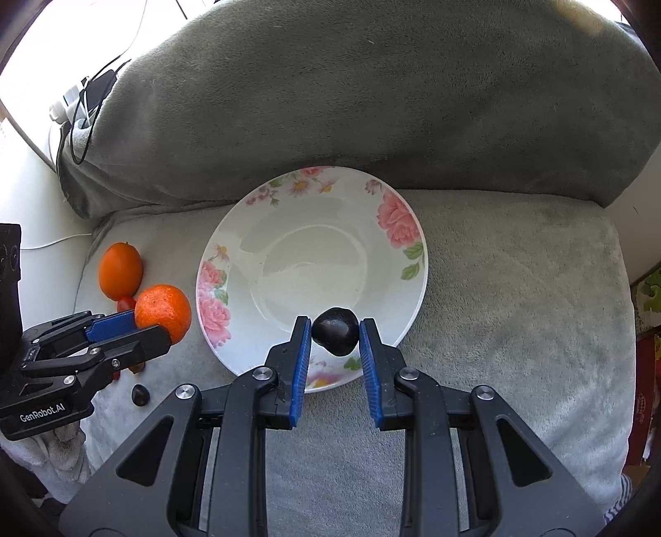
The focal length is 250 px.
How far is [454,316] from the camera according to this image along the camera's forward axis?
0.524 ft

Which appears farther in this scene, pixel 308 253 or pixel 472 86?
pixel 308 253

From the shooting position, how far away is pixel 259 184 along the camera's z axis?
23.5 centimetres

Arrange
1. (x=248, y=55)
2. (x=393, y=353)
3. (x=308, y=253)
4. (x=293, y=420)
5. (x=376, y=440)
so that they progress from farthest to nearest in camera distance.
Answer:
1. (x=308, y=253)
2. (x=376, y=440)
3. (x=248, y=55)
4. (x=393, y=353)
5. (x=293, y=420)

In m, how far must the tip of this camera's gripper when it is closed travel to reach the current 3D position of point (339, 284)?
0.063

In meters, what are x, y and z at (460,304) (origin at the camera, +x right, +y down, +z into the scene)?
(0.090, 0.031, 0.162)

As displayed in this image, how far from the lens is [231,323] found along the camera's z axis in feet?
0.590

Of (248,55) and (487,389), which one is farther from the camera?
(248,55)

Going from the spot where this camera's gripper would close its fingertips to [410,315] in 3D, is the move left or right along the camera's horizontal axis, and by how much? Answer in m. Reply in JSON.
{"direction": "right", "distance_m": 0.044}

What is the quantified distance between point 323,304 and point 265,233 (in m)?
0.084

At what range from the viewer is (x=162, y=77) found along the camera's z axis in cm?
11.5

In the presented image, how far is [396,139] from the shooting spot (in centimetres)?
17.0

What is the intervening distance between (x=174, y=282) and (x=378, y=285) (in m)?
0.216

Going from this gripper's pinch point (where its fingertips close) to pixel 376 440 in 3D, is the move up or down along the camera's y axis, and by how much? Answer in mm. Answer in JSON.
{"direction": "down", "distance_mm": 82}

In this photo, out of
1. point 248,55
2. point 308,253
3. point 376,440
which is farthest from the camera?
point 308,253

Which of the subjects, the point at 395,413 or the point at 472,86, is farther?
the point at 472,86

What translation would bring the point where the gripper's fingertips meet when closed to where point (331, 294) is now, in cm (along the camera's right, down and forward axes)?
(-0.2, -1.2, 5.8)

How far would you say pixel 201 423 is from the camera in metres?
0.060

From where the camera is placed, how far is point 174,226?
0.283m

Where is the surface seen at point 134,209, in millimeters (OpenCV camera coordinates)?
(-330, -86, 325)

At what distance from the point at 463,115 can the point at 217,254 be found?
0.726ft

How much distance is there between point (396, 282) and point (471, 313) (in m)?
0.060

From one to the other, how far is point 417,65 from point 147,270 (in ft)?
1.147

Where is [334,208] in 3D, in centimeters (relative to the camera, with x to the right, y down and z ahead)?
(0.2, -4.3, 20.8)

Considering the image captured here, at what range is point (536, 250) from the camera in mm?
158

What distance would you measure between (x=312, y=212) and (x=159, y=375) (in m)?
0.225

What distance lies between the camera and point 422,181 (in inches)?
8.14
